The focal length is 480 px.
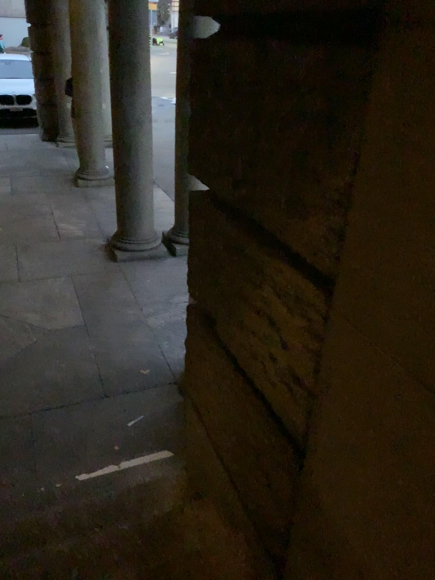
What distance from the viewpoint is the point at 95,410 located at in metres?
3.18

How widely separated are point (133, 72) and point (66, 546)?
422cm

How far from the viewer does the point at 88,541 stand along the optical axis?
1.86m

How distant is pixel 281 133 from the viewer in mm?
1149

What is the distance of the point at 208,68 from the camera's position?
4.87 ft

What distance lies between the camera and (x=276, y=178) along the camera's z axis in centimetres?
120

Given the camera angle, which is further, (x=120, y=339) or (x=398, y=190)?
(x=120, y=339)

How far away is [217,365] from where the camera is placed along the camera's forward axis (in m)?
1.78

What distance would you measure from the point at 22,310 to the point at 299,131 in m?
3.76

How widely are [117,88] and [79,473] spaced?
369 centimetres

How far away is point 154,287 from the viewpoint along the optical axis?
4.72 metres

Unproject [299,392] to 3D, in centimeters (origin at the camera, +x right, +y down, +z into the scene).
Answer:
(21, 28, 123)

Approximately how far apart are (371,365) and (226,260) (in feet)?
2.59

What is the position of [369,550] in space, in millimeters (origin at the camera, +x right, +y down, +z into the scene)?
(306, 534, 961)

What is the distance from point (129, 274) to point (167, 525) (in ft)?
10.8

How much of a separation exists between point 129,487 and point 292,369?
1.47m

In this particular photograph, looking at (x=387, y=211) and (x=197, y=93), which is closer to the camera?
(x=387, y=211)

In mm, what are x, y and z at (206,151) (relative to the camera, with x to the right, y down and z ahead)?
(-35, -438, 1594)

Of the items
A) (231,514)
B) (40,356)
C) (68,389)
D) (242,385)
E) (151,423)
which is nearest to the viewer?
(242,385)

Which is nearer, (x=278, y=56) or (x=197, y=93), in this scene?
(x=278, y=56)

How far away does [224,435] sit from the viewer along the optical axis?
5.95 feet

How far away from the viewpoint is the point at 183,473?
233 cm

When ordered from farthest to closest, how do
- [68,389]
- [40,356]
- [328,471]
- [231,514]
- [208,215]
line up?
[40,356] > [68,389] > [231,514] > [208,215] > [328,471]
